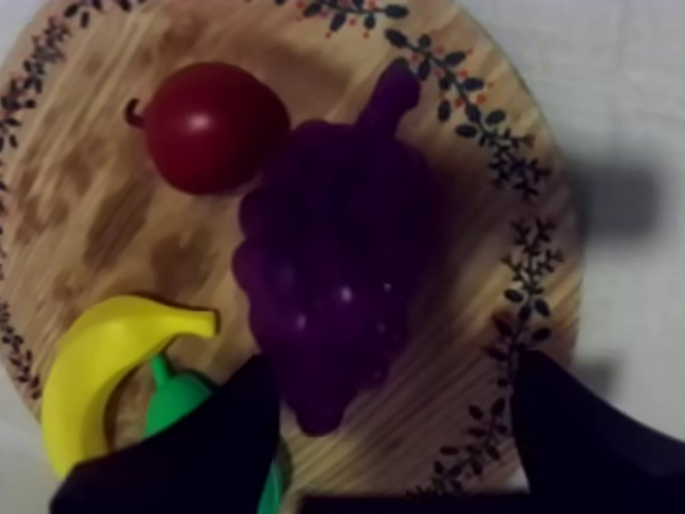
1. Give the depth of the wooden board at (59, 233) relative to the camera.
25.1 centimetres.
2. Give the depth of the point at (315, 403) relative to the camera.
18.4 centimetres.
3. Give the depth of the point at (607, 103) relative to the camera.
18.0 centimetres.
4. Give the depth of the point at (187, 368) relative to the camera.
25.2 centimetres.
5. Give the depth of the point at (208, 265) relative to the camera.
23.7 centimetres.
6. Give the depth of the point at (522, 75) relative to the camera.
18.5 centimetres.
